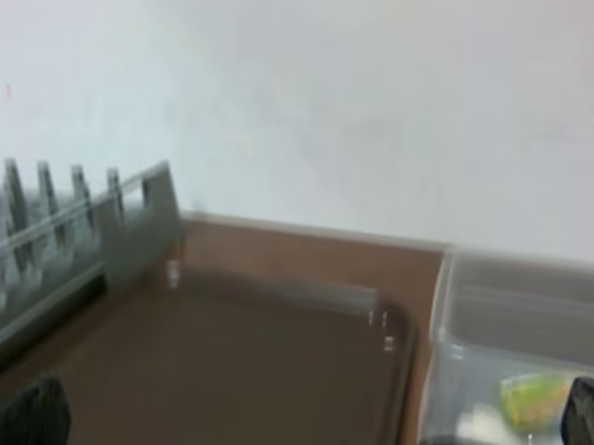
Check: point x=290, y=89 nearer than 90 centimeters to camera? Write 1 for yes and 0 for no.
1
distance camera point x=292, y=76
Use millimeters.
Around 607 millimeters.
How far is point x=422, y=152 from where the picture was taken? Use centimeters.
It's 58.7 centimeters away.
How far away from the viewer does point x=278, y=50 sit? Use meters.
Its depth is about 0.600 meters.
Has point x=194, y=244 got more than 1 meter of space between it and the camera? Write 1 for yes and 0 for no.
0
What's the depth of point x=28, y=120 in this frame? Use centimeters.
It's about 76.1 centimeters away.
